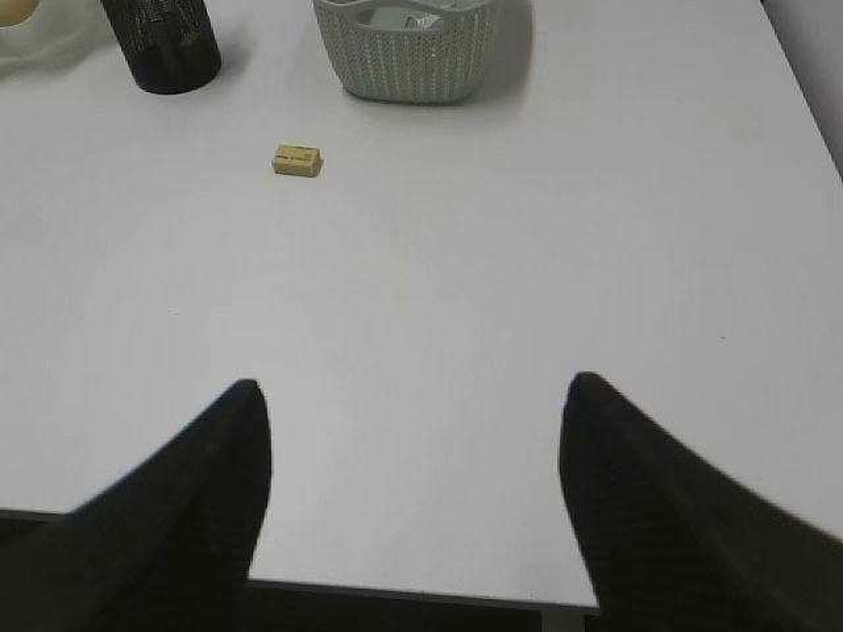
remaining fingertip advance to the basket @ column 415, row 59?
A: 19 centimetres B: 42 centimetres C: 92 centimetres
B
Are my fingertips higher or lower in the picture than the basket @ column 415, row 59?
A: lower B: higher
A
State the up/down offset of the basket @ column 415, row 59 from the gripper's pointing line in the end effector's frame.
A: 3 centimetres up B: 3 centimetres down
A
